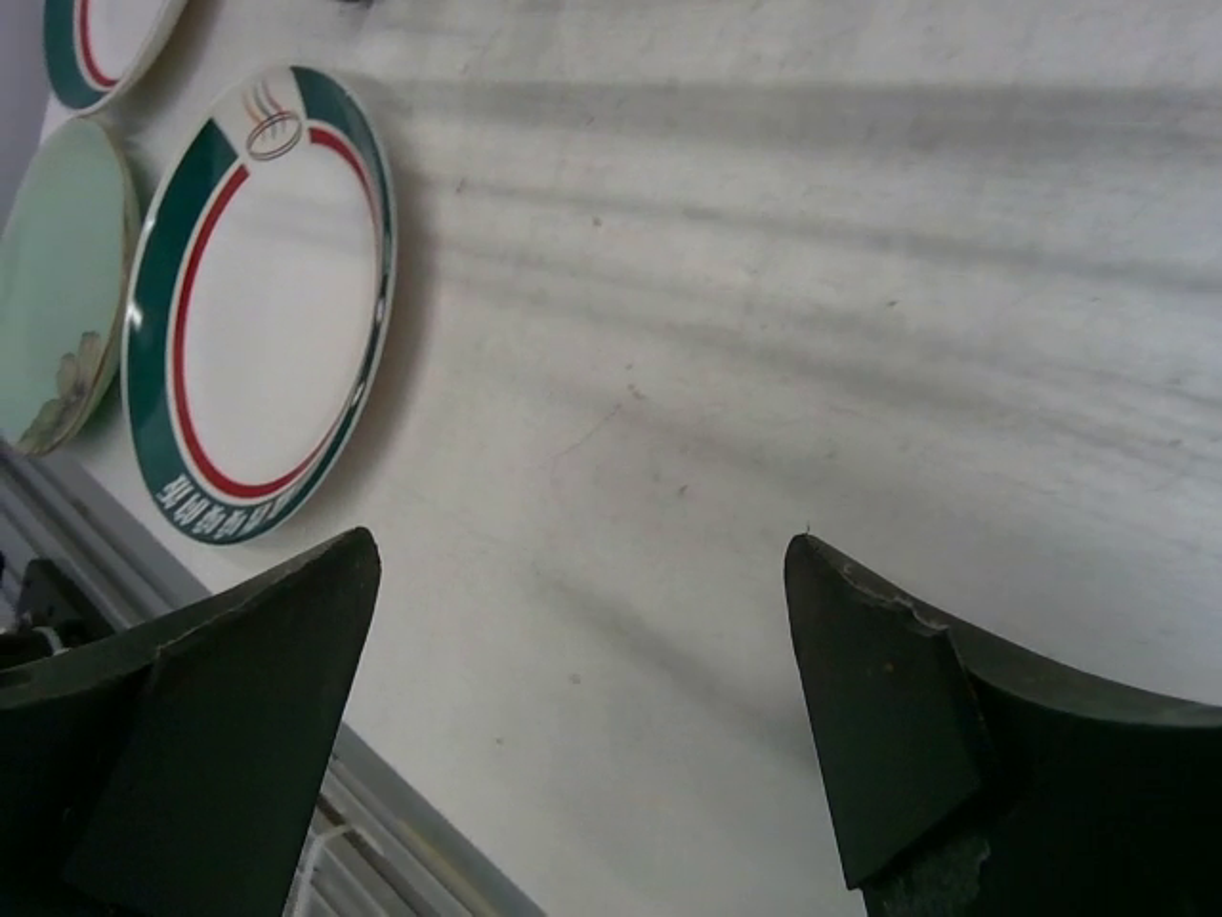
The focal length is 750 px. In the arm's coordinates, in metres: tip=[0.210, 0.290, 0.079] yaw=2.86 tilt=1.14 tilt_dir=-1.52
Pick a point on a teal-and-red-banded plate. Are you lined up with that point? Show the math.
Teal-and-red-banded plate: pixel (260, 287)
Going straight down, the gripper lands at: (722, 561)
Gap right in the image ≈ -0.219 m
Gap up in the image ≈ 0.122 m
Image right, in the arm's axes = (cos(yaw), sin(yaw)) = (cos(2.86), sin(2.86)) = (-0.961, 0.278)
Image up, in the arm's axes = (-sin(yaw), cos(yaw)) = (-0.278, -0.961)
Move = gap right · image right + gap up · image up = -0.219 · (-0.961, 0.278) + 0.122 · (-0.278, -0.961) = (0.177, -0.178) m
Goal = tip + move = (0.210, 0.290) + (0.177, -0.178) = (0.387, 0.112) m
Length of the move = √(0.177² + (-0.178)²) = 0.251 m
Lined up (within 0.02 m)? 0.251 ≥ 0.02, so no
